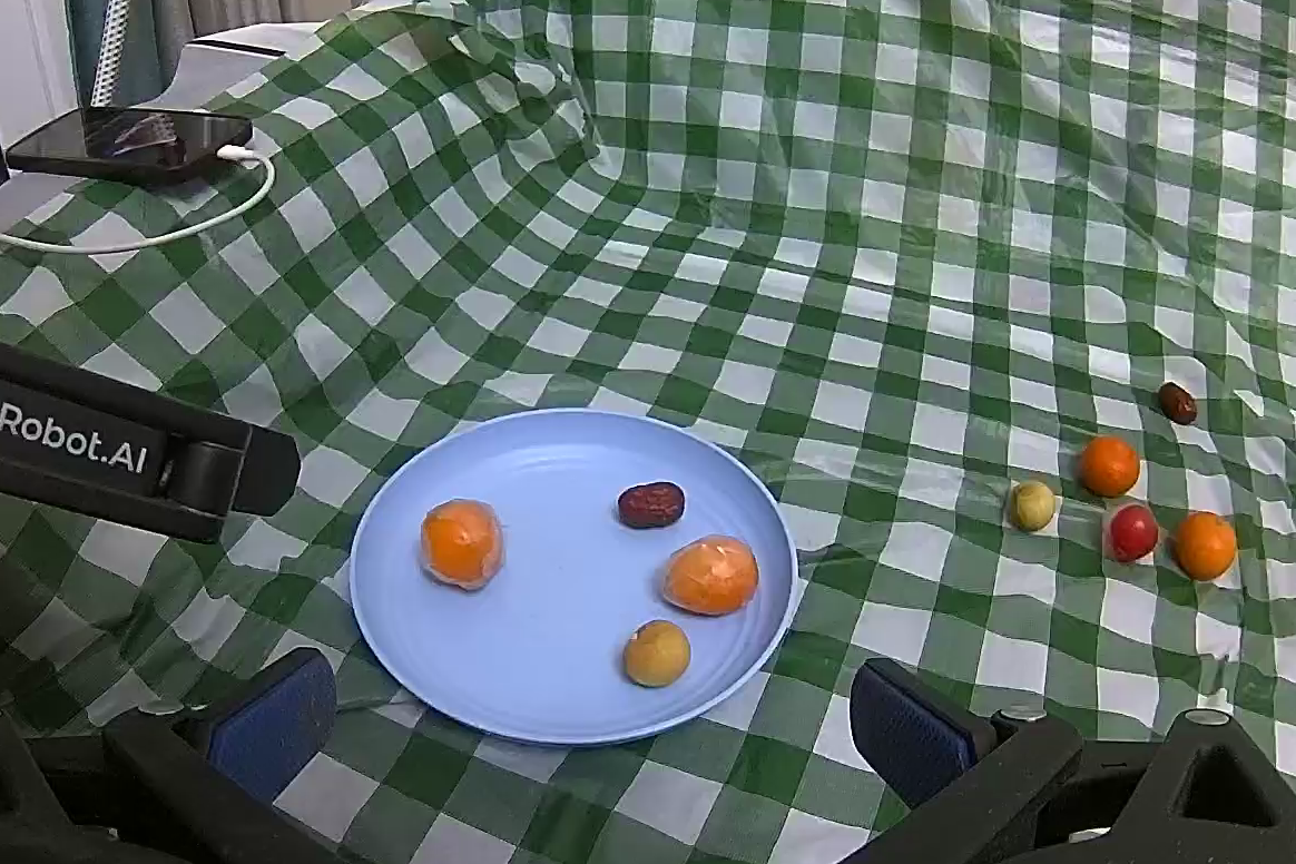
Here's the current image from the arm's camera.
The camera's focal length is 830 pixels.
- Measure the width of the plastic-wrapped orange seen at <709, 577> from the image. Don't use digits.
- four centimetres
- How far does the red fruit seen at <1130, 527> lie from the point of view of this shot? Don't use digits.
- thirty-seven centimetres
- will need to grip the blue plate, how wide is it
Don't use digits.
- twenty centimetres
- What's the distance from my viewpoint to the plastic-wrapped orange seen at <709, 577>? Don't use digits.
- thirty-five centimetres
